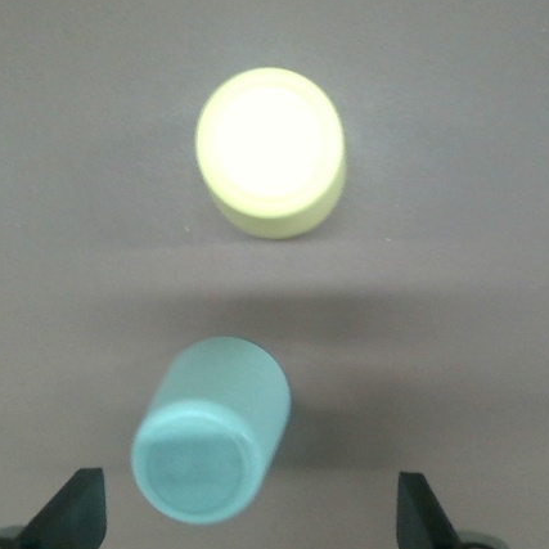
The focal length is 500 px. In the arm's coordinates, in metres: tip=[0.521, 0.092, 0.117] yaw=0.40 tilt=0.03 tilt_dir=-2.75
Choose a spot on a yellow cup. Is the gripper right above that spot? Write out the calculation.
Yellow cup: pixel (271, 149)
Where the gripper would land: (267, 424)
Offset right in the picture ≈ 0.004 m
Offset up in the picture ≈ 0.114 m
Picture right, in the arm's axes = (cos(yaw), sin(yaw)) = (cos(0.40), sin(0.40)) = (0.921, 0.389)
Picture up, in the arm's axes = (-sin(yaw), cos(yaw)) = (-0.389, 0.921)
Move = offset right · picture right + offset up · picture up = 0.004 · (0.921, 0.389) + 0.114 · (-0.389, 0.921) = (-0.041, 0.107) m
New position = tip + move = (0.521, 0.092) + (-0.041, 0.107) = (0.480, 0.199) m
Distance to move = √((-0.041)² + 0.107²) = 0.115 m
Lined up (within 0.02 m)? 0.115 ≥ 0.02, so no
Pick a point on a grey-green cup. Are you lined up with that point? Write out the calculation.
Grey-green cup: pixel (211, 433)
Where the gripper would land: (267, 424)
Offset right in the picture ≈ -0.022 m
Offset up in the picture ≈ 0.002 m
Picture right, in the arm's axes = (cos(yaw), sin(yaw)) = (cos(0.40), sin(0.40)) = (0.921, 0.389)
Picture up, in the arm's axes = (-sin(yaw), cos(yaw)) = (-0.389, 0.921)
Move = offset right · picture right + offset up · picture up = -0.022 · (0.921, 0.389) + 0.002 · (-0.389, 0.921) = (-0.021, -0.007) m
New position = tip + move = (0.521, 0.092) + (-0.021, -0.007) = (0.500, 0.085) m
Distance to move = √((-0.021)² + (-0.007)²) = 0.022 m
Lined up (within 0.02 m)? 0.022 ≥ 0.02, so no
